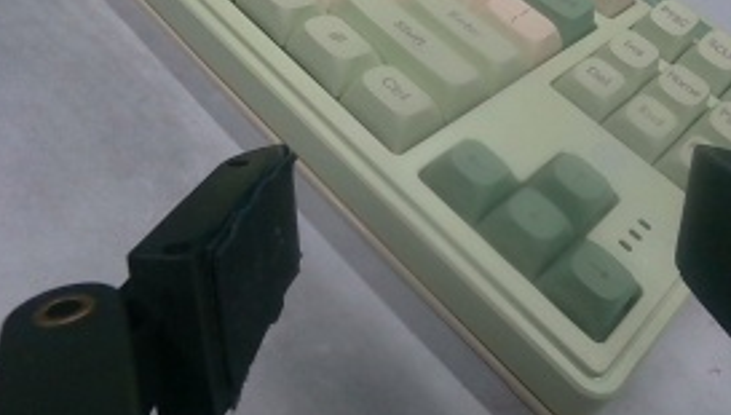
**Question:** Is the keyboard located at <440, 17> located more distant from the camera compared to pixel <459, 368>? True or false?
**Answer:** True

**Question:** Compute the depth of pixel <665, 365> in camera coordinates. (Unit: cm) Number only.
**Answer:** 14.7

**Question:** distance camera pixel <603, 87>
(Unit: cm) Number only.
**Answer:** 16.0

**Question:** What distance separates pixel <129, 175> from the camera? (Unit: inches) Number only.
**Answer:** 6.0

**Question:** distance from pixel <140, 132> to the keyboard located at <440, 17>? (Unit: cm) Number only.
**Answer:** 8.9

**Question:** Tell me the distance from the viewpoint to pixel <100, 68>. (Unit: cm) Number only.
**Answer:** 17.2

